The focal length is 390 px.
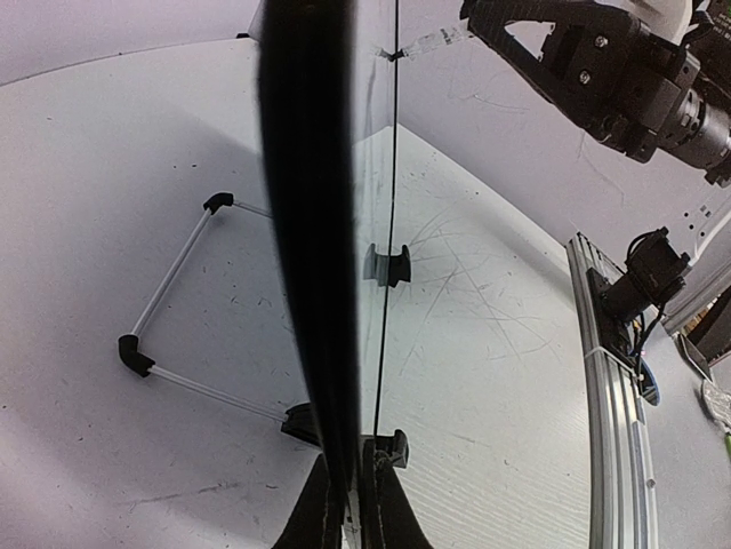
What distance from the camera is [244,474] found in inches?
6.94

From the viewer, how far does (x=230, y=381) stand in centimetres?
20.9

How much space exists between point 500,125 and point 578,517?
0.581 m

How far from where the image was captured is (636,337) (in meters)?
0.484

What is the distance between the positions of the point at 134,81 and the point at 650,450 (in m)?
0.738

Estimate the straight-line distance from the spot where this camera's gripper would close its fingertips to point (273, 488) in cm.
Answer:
11.3

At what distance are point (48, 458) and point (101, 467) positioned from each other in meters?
0.028

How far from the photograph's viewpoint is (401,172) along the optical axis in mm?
505

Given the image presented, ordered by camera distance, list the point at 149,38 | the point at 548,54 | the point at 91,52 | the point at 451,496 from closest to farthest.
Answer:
the point at 548,54 < the point at 451,496 < the point at 91,52 < the point at 149,38

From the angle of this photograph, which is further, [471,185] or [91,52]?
[471,185]

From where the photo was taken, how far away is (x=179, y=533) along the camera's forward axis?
0.139m

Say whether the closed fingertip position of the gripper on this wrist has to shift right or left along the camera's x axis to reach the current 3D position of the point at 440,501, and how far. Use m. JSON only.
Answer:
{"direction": "right", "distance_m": 0.053}

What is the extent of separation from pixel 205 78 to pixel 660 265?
65.7 cm

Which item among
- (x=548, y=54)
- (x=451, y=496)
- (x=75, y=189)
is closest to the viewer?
(x=548, y=54)

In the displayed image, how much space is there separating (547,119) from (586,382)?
1.405ft

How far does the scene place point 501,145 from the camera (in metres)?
0.621

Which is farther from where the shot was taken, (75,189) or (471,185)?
(471,185)

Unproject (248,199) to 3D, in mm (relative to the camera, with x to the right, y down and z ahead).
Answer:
(-93, -58, 324)

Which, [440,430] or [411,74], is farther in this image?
[411,74]

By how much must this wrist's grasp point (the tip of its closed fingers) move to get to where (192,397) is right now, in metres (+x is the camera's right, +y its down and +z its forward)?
(-0.089, 0.019, 0.097)

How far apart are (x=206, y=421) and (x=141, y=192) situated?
0.609 ft

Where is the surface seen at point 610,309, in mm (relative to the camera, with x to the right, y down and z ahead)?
(375, 62, 487)

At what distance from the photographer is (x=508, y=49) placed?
0.515 feet

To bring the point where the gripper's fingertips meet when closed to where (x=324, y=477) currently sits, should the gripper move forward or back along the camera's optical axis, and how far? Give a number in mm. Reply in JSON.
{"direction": "back", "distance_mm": 19}

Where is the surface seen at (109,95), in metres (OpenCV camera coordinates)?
(-0.265, -0.184, 0.332)

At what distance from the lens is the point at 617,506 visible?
9.94 inches

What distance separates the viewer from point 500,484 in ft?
0.785
